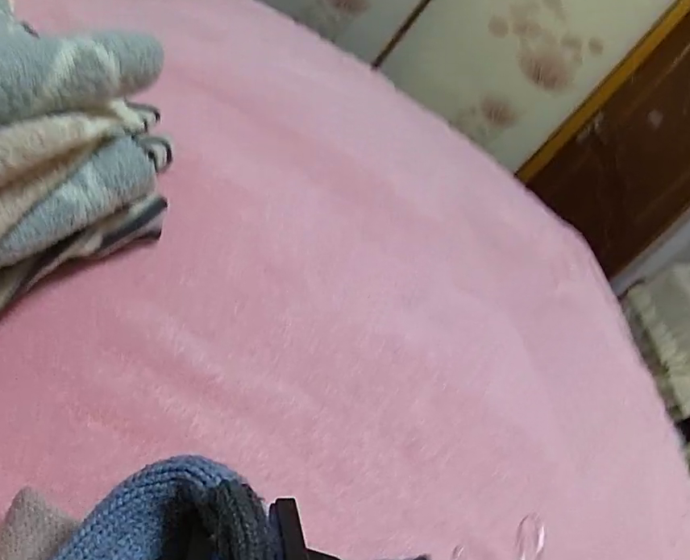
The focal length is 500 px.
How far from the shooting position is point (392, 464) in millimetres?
250

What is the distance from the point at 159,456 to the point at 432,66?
1877 millimetres

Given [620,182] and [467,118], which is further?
[620,182]

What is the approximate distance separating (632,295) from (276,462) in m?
1.941

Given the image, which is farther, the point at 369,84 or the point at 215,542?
the point at 369,84

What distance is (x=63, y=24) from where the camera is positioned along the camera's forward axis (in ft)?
1.427

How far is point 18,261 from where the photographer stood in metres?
0.170

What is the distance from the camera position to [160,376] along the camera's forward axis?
202 millimetres

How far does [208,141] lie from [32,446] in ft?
0.962

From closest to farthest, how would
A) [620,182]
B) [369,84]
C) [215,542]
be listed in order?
[215,542] < [369,84] < [620,182]

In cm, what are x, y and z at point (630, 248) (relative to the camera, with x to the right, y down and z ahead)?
(170.8, -27.7, 261.2)

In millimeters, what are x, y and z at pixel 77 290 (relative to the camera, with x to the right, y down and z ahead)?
(-122, 1, 207)

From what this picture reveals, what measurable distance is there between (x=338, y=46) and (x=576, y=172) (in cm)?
146.2

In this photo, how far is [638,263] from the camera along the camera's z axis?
8.512 ft

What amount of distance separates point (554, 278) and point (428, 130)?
1.299 ft

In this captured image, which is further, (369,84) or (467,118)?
(467,118)

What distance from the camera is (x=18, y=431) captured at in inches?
5.76

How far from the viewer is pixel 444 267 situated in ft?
1.597

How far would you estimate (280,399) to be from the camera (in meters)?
0.235

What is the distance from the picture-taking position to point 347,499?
21.4 cm

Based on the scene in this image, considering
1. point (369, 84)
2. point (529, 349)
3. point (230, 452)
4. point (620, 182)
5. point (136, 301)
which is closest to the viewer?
point (230, 452)

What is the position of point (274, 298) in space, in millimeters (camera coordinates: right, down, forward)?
(-41, 11, 286)

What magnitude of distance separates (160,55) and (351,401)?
0.641ft
